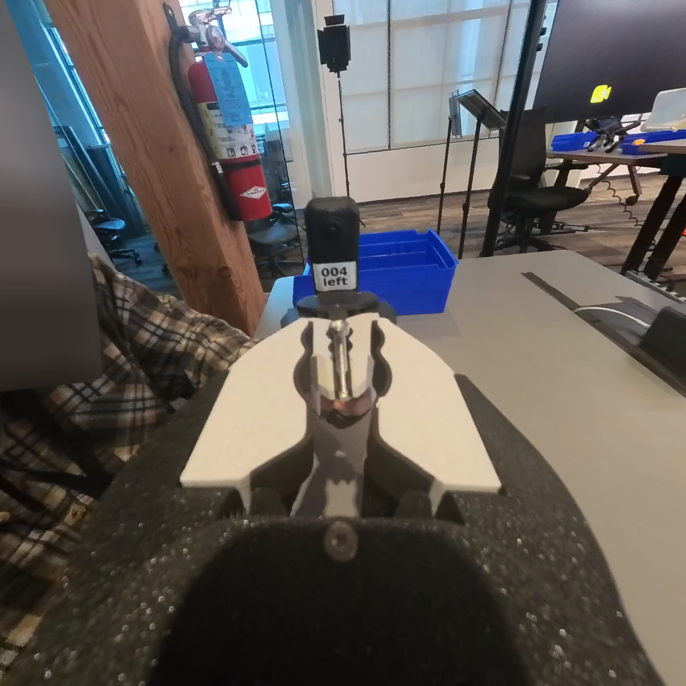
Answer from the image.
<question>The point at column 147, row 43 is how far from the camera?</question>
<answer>514 mm</answer>
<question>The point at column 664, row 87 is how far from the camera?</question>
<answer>3034 mm</answer>
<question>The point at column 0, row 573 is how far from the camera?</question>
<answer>227 mm</answer>
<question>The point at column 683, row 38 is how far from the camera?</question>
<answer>2835 mm</answer>
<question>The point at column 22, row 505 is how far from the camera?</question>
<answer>243 mm</answer>
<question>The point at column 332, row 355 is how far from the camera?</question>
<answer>166 mm</answer>
